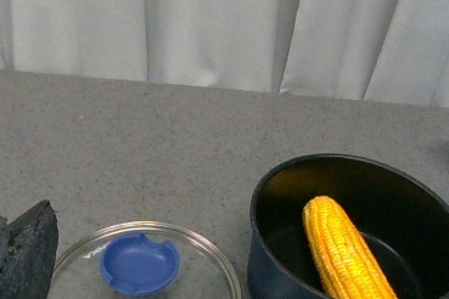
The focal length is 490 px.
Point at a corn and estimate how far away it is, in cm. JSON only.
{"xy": [353, 280], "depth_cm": 36.3}
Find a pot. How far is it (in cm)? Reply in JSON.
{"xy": [410, 229], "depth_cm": 43.2}
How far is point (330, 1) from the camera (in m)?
0.625
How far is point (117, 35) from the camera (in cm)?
68.9
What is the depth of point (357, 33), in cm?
66.8
